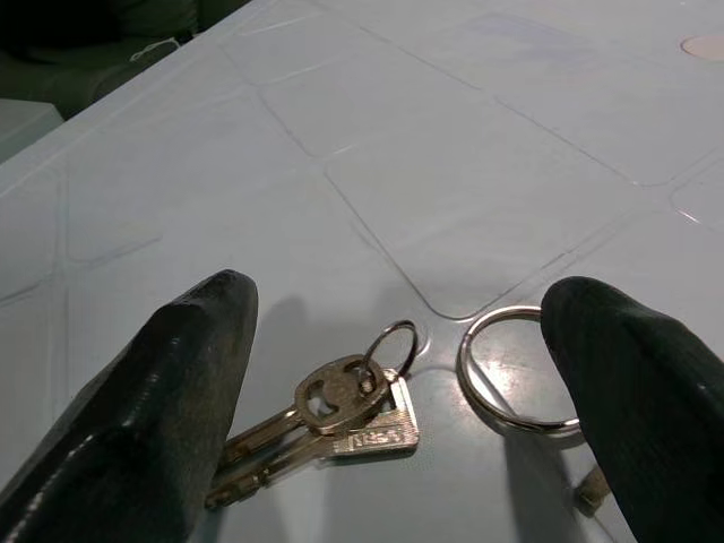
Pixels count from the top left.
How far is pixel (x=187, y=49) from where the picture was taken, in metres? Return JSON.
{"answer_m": 0.342}

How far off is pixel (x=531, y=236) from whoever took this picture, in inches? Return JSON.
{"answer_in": 6.2}

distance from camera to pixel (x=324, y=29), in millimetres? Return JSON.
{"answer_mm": 344}

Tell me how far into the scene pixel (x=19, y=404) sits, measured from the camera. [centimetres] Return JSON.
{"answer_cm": 12.4}

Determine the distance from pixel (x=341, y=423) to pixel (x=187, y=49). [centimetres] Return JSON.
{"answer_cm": 33.3}

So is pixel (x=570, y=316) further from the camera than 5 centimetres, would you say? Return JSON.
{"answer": true}

